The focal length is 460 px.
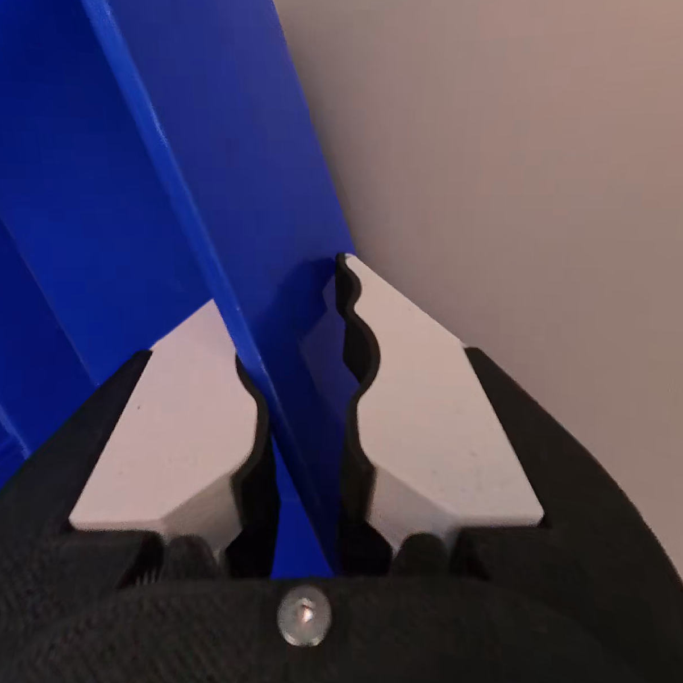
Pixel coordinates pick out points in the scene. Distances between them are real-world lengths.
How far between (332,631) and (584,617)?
0.098ft

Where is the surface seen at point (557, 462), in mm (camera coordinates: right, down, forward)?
(33, 18, 76)

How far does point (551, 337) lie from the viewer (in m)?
0.18

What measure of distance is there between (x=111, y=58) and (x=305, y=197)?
0.219 ft

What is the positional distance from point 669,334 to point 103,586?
180 millimetres

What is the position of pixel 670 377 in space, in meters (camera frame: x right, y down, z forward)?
(0.113, 0.010, 0.169)

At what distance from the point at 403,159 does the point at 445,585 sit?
0.543 feet

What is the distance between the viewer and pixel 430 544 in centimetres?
6.4

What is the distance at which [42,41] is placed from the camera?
0.541ft

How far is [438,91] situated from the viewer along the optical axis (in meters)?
0.17

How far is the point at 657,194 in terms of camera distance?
0.504 feet

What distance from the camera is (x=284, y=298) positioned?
10.9 cm

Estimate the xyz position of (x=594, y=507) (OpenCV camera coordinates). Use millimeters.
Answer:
(35, 23, 71)

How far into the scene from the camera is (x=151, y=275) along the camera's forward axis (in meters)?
0.20

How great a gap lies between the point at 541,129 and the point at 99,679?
184 mm

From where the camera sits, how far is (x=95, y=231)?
0.20 m

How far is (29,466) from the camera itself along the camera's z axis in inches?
2.76
